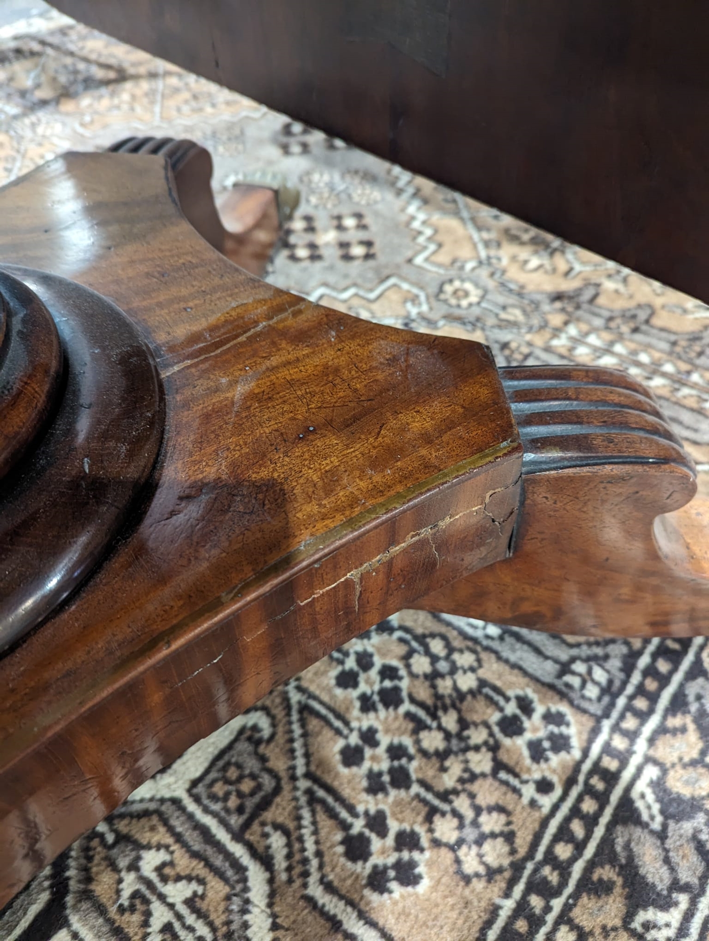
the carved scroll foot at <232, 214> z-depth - 1010 mm
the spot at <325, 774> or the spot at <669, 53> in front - the spot at <325, 774>
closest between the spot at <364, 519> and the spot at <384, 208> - the spot at <364, 519>
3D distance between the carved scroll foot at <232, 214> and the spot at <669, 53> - 413 mm
